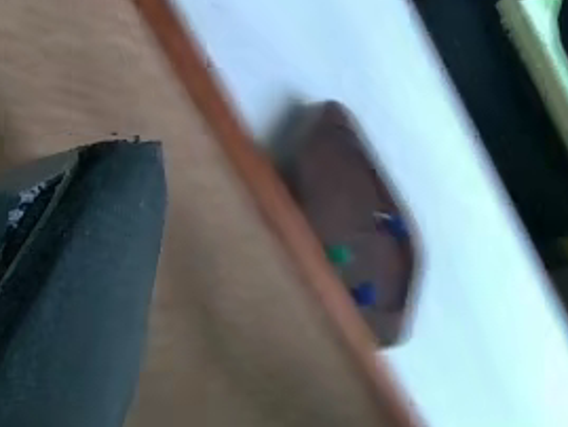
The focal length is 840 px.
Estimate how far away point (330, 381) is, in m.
0.267
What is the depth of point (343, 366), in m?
0.279
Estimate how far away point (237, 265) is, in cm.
24.6
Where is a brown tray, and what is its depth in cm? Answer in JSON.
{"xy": [347, 235], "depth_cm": 31.8}
